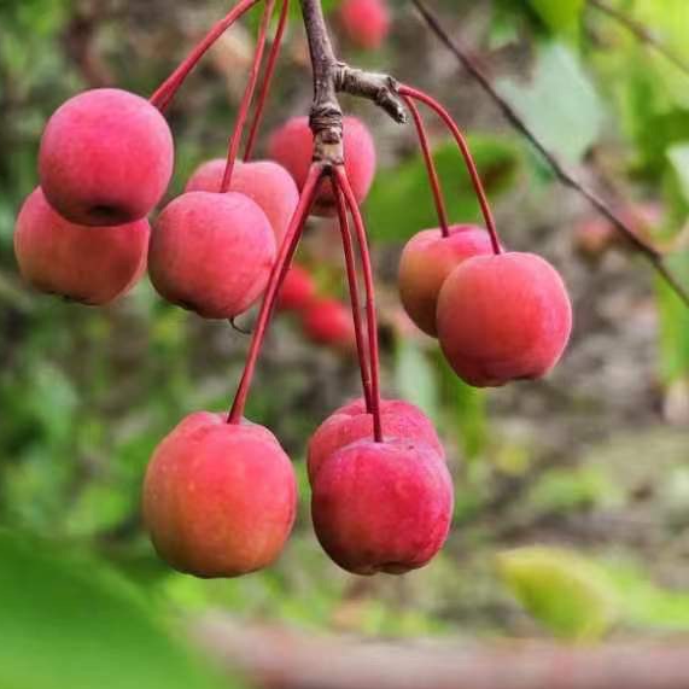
Check whether the distance from the camera to the red stem at 369,298 is below 40 centimeters. Answer: yes
What's the depth of the ripe red apple-like fruit at 219,497 in this frame in cm? Answer: about 26.7 centimeters
Is the point at 570,127 nearer the camera than the point at 234,482 is? Answer: no
